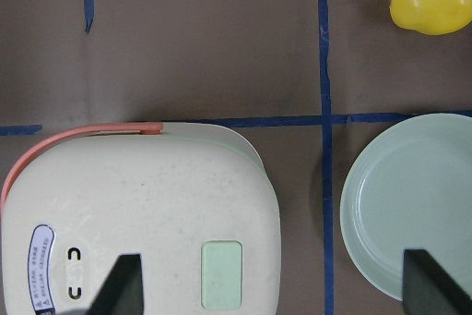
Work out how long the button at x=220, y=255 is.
0.045 metres
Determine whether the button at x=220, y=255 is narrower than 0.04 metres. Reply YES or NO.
YES
